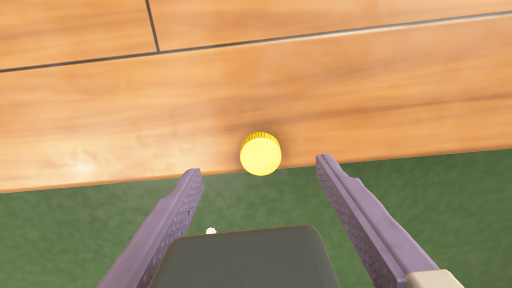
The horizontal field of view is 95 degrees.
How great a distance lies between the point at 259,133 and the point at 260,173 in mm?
33

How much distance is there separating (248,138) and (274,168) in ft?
0.108

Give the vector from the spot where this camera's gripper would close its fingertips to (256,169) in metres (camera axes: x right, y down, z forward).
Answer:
(-0.001, 0.001, 0.028)

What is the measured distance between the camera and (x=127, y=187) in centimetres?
108.8

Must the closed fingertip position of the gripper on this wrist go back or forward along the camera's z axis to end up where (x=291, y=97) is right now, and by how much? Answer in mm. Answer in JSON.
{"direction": "forward", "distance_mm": 22}

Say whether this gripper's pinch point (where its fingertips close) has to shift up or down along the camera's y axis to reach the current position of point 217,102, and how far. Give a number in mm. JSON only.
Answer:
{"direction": "up", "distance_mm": 54}

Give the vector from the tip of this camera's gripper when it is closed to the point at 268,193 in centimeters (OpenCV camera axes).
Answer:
(5.6, 20.9, 92.1)

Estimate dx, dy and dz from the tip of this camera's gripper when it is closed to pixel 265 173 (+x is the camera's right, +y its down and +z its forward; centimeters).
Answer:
(0.6, 0.5, 2.9)

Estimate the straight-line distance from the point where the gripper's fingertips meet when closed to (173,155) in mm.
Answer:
86

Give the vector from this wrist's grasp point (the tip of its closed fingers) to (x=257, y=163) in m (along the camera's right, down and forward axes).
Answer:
(-0.001, -0.004, 0.026)

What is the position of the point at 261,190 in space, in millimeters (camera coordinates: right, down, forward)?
(25, 214, 1084)

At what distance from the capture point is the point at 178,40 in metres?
0.176

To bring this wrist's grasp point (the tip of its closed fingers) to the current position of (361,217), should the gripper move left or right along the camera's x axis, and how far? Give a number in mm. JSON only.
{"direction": "right", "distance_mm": 41}

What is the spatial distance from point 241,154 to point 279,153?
3.1cm

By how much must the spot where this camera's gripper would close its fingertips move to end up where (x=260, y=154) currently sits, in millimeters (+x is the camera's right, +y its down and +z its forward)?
(2, -12, 23)

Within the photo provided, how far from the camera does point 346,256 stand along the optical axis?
3.979 feet

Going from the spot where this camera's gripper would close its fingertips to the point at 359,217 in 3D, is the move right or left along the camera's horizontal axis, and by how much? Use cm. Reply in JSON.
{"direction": "right", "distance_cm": 4.1}

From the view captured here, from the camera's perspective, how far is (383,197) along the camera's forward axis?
1.088 m

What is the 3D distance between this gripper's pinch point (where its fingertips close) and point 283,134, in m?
0.049

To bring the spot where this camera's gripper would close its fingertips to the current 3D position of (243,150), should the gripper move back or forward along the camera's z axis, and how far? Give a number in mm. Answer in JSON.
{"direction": "forward", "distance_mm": 22}
